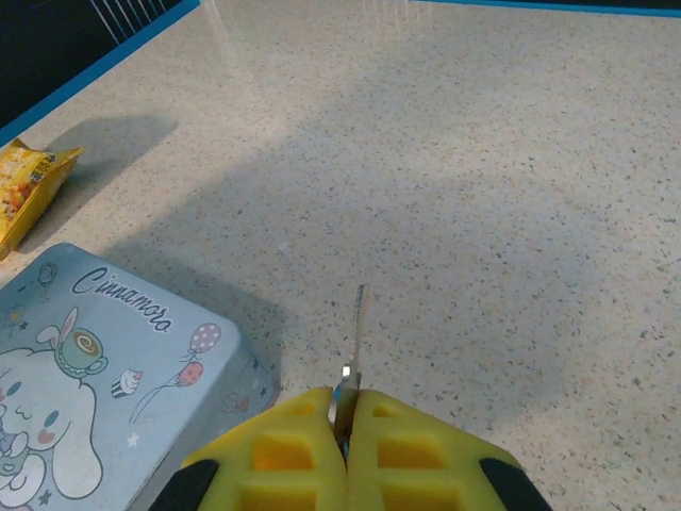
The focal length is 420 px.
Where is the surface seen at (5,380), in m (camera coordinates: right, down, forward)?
(-0.181, 0.065, 0.221)

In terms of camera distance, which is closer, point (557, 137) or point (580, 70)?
point (557, 137)

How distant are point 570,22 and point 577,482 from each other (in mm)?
470

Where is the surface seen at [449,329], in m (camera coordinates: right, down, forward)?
(0.070, 0.046, 0.273)

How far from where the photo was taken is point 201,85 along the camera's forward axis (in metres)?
0.528

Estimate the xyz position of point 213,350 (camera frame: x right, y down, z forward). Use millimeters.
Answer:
(-65, 46, 209)

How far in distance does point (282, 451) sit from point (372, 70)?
0.473 m

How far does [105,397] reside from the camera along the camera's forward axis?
0.204 m

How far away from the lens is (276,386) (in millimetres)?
265

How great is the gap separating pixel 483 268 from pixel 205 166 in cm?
29.1

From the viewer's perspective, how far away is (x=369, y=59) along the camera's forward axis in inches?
19.29

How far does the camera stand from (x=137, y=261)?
0.363 m

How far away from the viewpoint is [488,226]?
31.6 centimetres

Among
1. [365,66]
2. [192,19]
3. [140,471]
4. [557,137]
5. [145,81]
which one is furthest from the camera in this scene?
[192,19]

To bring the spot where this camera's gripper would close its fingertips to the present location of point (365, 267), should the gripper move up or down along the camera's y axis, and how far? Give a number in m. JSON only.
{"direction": "up", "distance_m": 0.029}

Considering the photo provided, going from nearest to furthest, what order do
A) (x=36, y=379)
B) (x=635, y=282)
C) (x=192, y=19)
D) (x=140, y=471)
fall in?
1. (x=140, y=471)
2. (x=36, y=379)
3. (x=635, y=282)
4. (x=192, y=19)

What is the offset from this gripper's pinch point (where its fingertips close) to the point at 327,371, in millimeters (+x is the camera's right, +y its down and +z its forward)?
(-11, 38, 178)

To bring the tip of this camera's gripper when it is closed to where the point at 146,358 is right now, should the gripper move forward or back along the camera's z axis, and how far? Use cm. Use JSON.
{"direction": "forward", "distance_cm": 12.0}

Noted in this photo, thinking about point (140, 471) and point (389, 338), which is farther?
point (389, 338)

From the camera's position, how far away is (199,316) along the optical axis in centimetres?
22.3

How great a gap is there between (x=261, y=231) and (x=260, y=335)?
0.099 metres

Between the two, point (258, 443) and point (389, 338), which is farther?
point (389, 338)

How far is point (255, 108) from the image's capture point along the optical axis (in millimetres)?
473

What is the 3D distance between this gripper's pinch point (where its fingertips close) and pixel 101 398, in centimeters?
16.7

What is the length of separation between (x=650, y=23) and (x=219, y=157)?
467mm

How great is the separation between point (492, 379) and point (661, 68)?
35.2 centimetres

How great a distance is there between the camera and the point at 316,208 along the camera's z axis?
36.1 centimetres
